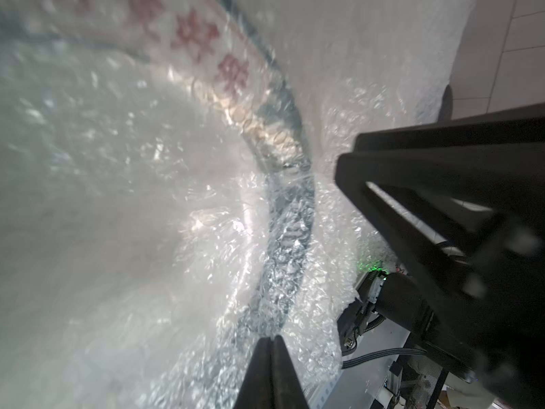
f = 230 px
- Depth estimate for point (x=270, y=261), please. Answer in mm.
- 149 millimetres
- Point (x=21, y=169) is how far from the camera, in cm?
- 6.9 centimetres
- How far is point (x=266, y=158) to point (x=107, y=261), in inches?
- 3.3 inches
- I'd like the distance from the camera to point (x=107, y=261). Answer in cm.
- 9.2 centimetres
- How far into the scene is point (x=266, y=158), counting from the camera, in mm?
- 125 millimetres
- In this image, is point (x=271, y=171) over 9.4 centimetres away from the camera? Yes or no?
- yes
